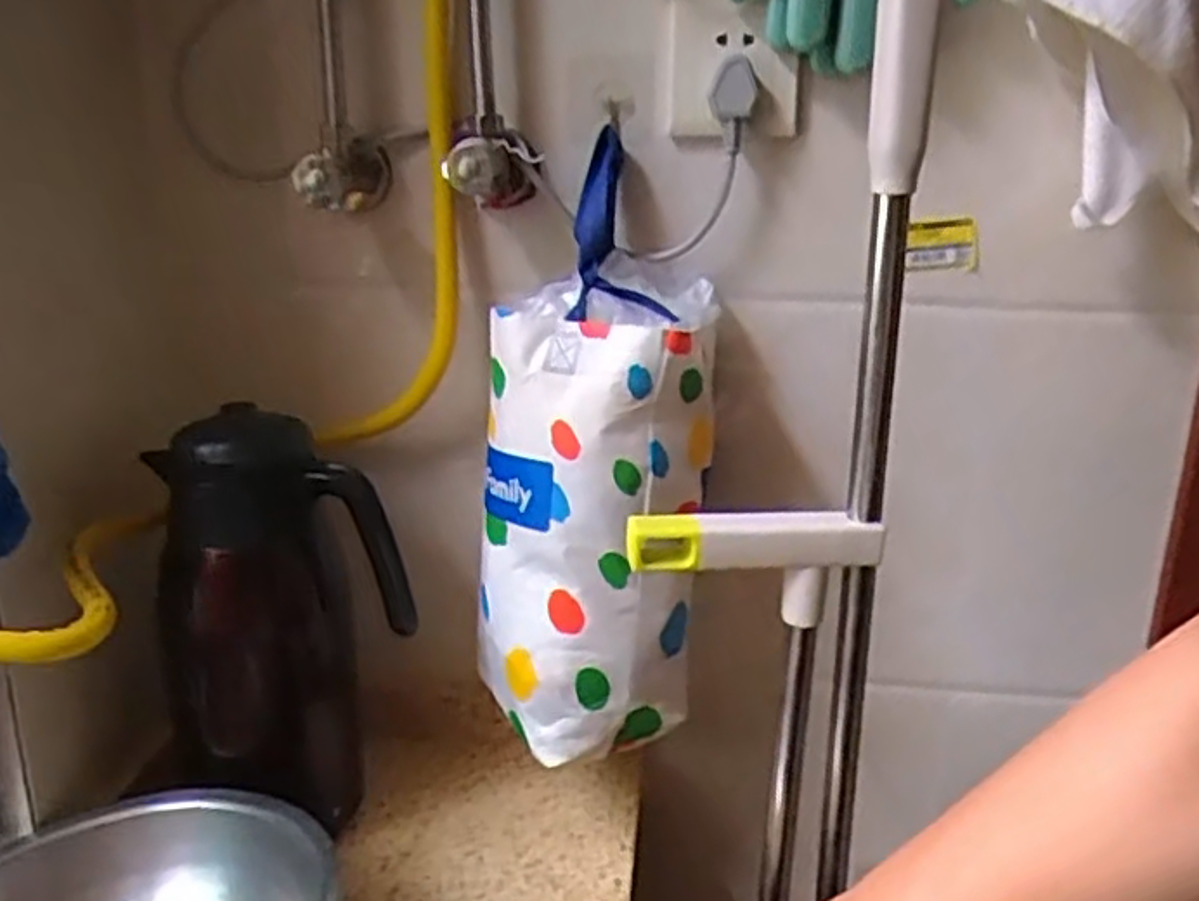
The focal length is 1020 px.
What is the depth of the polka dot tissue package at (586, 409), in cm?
66.7
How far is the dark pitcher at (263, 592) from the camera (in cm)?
69.9
